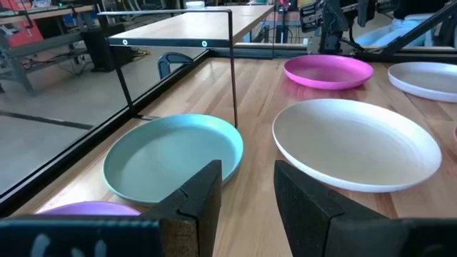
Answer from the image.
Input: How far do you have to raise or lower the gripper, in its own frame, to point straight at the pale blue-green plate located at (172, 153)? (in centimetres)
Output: 9.2 cm down
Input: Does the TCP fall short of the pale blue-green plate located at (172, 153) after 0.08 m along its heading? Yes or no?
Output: yes
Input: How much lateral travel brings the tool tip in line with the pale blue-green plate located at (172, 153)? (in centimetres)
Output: 9.5 cm left
